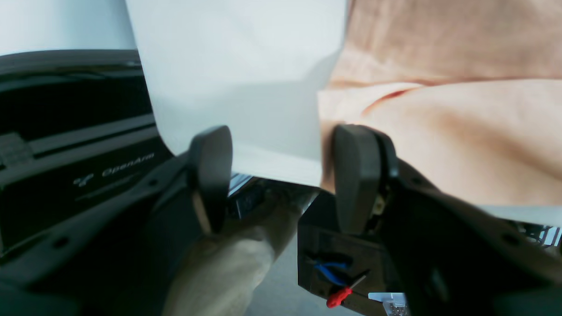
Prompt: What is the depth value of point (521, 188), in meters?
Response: 0.155 m.

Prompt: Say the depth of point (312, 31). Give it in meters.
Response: 0.185 m.

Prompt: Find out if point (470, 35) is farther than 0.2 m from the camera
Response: No.

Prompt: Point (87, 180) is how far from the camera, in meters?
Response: 1.020 m.

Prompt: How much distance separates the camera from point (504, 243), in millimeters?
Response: 52 mm.

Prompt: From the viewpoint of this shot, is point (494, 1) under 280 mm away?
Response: Yes.

